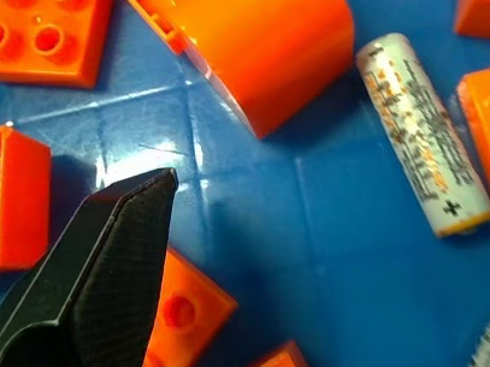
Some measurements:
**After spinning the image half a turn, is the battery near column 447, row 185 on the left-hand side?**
yes

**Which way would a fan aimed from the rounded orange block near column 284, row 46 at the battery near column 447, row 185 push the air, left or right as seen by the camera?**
right

